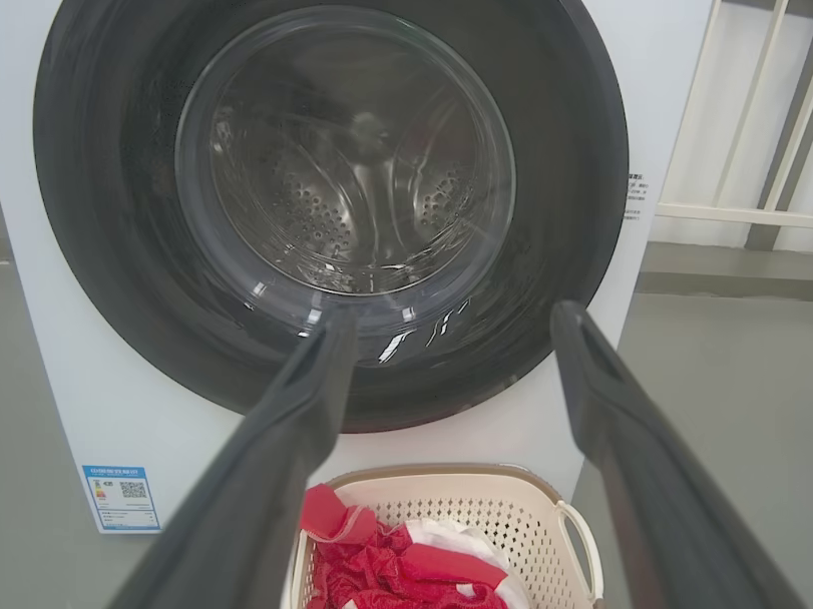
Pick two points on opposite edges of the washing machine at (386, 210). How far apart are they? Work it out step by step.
Actual span ≈ 59.6 cm
Edges: (4, 210), (653, 210)
Apparent span = 653 - 4 = 649 px
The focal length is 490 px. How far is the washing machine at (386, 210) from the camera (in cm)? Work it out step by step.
Distance = focal length * actual span / apparent span = 490 * 59.6 / 649 = 45.0 cm
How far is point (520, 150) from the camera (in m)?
0.427
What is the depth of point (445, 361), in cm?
49.3
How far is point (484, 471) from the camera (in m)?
0.592
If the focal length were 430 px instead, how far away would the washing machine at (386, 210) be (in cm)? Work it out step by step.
Distance = focal length * actual span / apparent span = 430 * 59.6 / 649 = 39.5 cm
